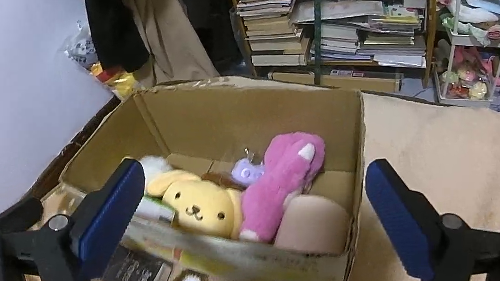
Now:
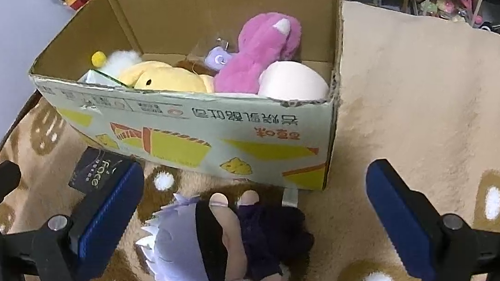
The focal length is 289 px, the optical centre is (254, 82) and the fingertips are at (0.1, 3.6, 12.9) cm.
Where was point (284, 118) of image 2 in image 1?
[305, 261]
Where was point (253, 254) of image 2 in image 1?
out of view
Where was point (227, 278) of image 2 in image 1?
out of view
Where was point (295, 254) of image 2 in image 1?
out of view
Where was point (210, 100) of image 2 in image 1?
[238, 247]
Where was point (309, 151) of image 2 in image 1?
[327, 278]
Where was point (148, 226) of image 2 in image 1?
out of view
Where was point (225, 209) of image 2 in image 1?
out of view
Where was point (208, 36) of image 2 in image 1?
[235, 146]
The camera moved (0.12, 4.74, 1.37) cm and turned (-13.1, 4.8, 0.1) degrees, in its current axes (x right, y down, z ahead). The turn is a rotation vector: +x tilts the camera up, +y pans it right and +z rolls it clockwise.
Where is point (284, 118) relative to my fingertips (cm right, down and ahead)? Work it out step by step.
In image 1: (305, 261)
Lens distortion: too large to triangulate
Depth by eye ~ 14.0 cm
Right of the camera = (x - centre x) * depth / focal length = (284 - 254) * 14.0 / 289 = 1.5 cm
Down from the camera = (y - centre y) * depth / focal length = (118 - 82) * 14.0 / 289 = 1.7 cm
Offset = (right, down, depth) - fingertips = (1.5, 1.7, 14.0) - (0.1, 3.6, 12.9) = (1.4, -1.9, 1.1) cm
Between the fingers? no
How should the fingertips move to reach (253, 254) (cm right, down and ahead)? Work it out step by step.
In image 1: out of view, so can't triangulate
Depth by eye ~ 16.4 cm
Right of the camera ~ -0.1 cm
Down from the camera ~ 11.2 cm
Offset = (right, down, depth) - fingertips = (-0.1, 11.2, 16.4) - (0.1, 3.6, 12.9) = (-0.2, 7.6, 3.5) cm
Between the fingers? no
